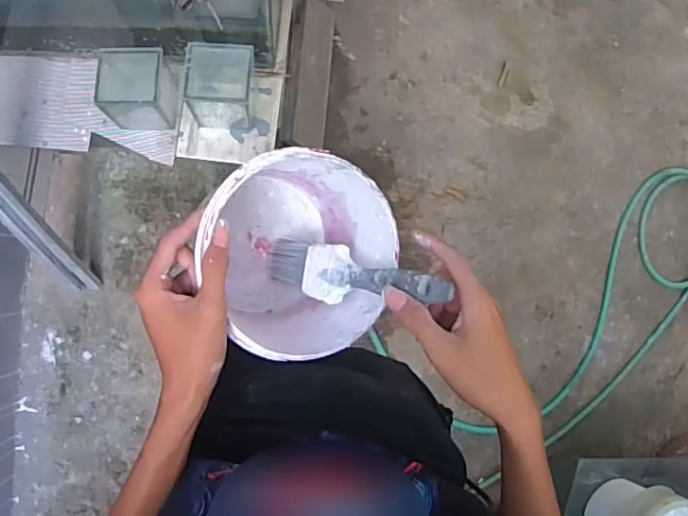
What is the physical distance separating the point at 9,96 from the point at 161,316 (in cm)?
89.2

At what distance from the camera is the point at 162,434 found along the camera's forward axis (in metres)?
0.413

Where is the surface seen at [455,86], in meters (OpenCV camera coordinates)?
(0.310, -0.449, 1.506)

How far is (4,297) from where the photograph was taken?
4.054 ft

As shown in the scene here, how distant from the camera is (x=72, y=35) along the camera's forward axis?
37.58 inches

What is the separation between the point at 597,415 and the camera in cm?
154.5

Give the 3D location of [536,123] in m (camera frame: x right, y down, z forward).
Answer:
(0.546, -0.359, 1.541)

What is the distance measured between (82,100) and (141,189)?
0.396 metres

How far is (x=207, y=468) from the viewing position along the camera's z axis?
16.57 inches

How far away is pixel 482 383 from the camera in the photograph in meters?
0.419

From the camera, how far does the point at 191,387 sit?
41.7cm

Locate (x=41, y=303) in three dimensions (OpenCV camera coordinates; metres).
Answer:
(-0.759, 0.132, 1.342)

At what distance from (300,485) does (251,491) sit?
0.035 metres

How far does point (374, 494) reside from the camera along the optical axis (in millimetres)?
392

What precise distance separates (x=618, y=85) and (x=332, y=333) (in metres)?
1.456

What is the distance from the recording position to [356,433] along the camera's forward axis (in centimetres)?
50.6

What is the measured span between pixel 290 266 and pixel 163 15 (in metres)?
0.571
